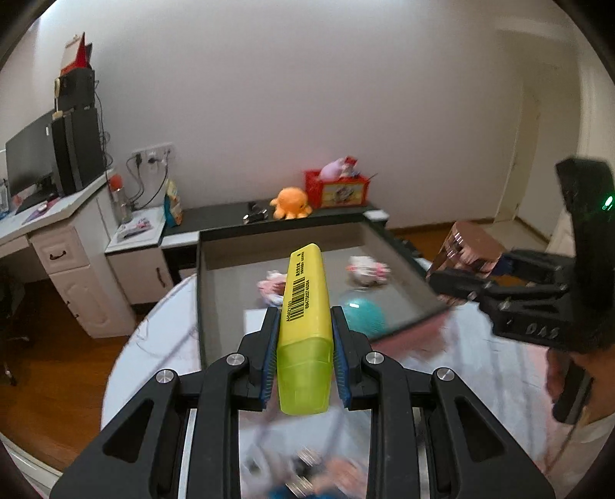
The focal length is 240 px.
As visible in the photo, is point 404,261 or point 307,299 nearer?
point 307,299

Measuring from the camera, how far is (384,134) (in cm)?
134.7

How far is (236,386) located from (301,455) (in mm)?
153

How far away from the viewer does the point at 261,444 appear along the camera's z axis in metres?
0.153

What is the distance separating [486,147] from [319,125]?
1.903 metres

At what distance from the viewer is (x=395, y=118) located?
50.96 inches

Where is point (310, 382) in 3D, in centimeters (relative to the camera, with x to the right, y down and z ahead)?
(0.4, 5.3, 8.6)

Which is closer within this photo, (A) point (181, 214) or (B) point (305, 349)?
(B) point (305, 349)

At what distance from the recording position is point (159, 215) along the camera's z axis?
3.368 feet

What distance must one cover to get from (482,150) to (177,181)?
2643 millimetres

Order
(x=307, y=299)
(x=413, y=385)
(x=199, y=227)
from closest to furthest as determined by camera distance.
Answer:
(x=413, y=385) → (x=307, y=299) → (x=199, y=227)

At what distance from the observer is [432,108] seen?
1319 millimetres

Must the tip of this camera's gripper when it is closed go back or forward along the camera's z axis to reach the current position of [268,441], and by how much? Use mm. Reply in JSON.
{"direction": "forward", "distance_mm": 26}

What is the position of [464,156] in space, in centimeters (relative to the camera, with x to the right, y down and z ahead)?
(149.7, -88.7, 166.6)

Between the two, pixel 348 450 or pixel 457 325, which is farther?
pixel 457 325

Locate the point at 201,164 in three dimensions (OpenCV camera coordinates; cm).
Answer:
(-52.3, -46.3, 110.3)

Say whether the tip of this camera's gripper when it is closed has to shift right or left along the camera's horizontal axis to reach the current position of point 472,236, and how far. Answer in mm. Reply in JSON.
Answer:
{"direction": "right", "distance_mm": 125}

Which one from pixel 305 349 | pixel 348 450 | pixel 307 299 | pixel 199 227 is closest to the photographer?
pixel 305 349

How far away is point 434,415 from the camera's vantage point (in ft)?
0.171

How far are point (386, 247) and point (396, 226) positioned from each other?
1639 millimetres

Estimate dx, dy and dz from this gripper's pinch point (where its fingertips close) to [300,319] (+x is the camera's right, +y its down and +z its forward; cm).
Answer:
(0.0, -0.4, -2.5)

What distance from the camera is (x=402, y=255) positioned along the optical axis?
31.8cm

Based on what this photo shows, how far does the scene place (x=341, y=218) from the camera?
39.4 centimetres

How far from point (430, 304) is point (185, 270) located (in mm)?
1026

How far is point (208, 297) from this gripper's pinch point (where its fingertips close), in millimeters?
183

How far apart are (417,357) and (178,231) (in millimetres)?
1074

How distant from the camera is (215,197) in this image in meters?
1.232
